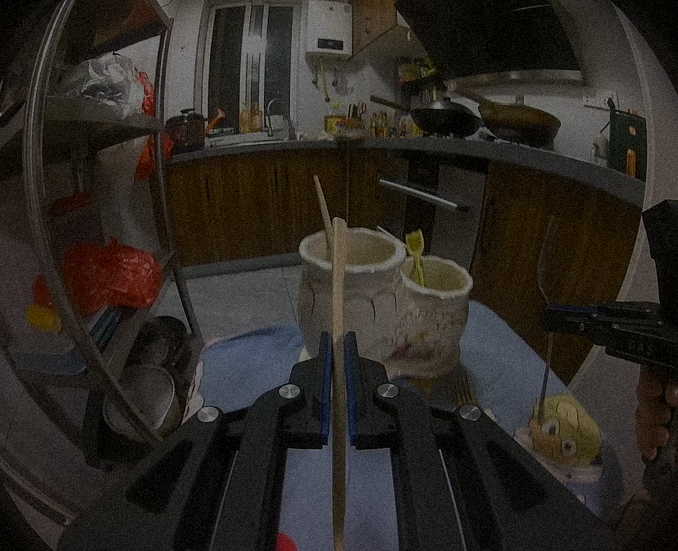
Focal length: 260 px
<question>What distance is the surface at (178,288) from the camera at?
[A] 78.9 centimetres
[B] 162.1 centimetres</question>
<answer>[A] 78.9 centimetres</answer>
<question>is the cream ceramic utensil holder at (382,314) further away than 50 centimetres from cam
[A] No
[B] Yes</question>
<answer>[A] No</answer>
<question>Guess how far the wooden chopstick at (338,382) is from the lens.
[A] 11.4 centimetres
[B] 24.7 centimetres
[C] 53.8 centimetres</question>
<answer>[A] 11.4 centimetres</answer>
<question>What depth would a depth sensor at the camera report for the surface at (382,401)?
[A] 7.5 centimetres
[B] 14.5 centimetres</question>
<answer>[A] 7.5 centimetres</answer>
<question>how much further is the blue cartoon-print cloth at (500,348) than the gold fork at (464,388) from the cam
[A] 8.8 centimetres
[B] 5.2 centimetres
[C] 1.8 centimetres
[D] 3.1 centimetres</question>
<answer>[B] 5.2 centimetres</answer>
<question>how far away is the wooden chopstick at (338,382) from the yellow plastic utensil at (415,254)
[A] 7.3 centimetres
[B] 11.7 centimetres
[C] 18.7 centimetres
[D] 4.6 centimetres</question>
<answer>[C] 18.7 centimetres</answer>
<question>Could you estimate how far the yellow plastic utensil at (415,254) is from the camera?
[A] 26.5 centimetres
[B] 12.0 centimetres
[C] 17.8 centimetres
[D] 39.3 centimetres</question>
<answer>[A] 26.5 centimetres</answer>
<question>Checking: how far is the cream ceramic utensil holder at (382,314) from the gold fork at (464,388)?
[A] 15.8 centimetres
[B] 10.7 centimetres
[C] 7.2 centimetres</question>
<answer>[A] 15.8 centimetres</answer>
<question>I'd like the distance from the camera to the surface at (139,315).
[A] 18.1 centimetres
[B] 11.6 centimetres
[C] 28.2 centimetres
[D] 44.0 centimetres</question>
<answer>[D] 44.0 centimetres</answer>
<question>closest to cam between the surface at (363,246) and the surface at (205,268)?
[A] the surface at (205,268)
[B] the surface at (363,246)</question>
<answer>[B] the surface at (363,246)</answer>
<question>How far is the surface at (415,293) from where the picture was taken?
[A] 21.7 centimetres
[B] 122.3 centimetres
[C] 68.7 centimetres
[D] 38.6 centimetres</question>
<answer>[A] 21.7 centimetres</answer>
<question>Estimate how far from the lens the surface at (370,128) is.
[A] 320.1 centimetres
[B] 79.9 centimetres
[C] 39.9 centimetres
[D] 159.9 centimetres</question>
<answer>[D] 159.9 centimetres</answer>
